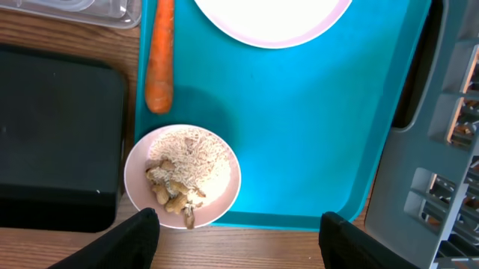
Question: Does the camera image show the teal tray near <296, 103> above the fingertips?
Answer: yes

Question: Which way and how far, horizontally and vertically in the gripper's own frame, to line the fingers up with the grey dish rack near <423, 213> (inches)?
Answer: right by 8.2 inches / down by 5.1 inches

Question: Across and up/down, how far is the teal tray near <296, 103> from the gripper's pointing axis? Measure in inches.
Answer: right by 2.7 inches / down by 0.9 inches

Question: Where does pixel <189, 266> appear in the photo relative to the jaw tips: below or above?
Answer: below

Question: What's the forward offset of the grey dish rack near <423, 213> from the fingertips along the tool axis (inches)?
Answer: 5.4 inches

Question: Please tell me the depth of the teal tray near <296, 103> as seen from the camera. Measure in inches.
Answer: 11.6 inches

